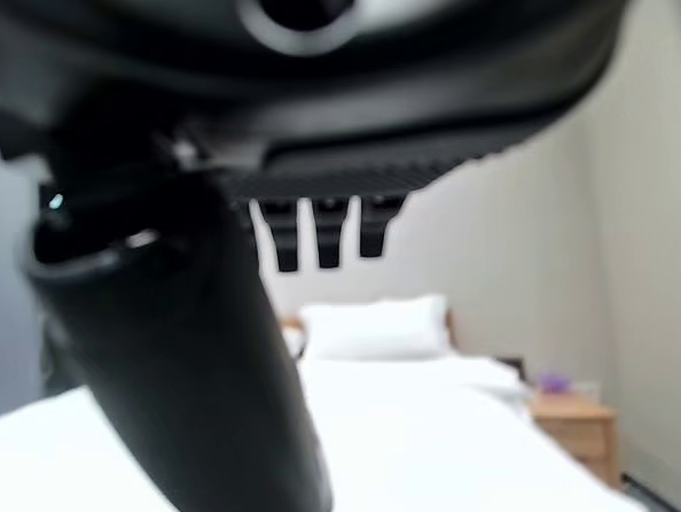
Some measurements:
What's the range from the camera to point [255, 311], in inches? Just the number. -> 2.8
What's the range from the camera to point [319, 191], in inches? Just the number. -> 3.2
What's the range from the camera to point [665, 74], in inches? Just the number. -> 46.0
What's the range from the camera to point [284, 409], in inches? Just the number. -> 3.1
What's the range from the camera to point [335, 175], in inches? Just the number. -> 2.9
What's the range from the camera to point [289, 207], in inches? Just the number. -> 4.8
